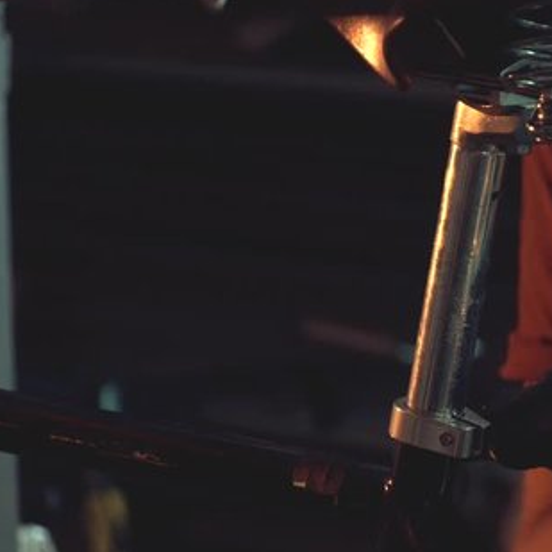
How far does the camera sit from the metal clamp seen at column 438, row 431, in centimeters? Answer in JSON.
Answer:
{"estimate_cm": 140.4}
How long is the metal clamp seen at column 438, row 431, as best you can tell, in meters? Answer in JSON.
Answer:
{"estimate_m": 0.045}
